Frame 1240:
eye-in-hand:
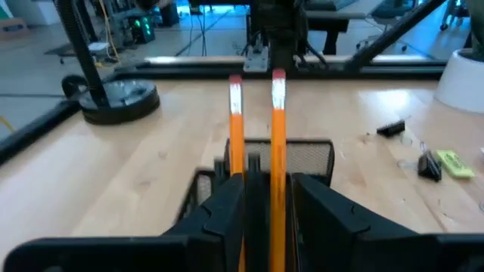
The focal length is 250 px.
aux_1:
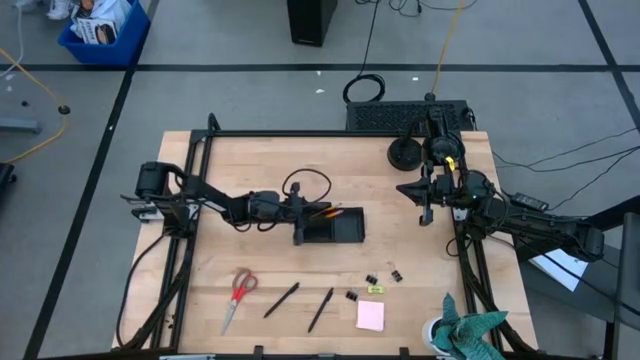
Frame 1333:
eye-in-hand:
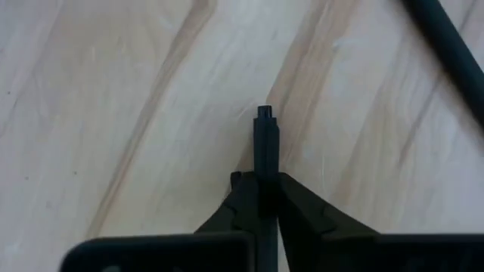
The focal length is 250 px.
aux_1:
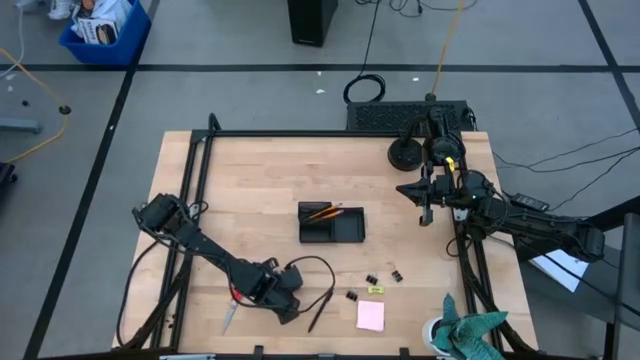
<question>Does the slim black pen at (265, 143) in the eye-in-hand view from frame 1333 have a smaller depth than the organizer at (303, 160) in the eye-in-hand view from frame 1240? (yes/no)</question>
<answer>yes</answer>
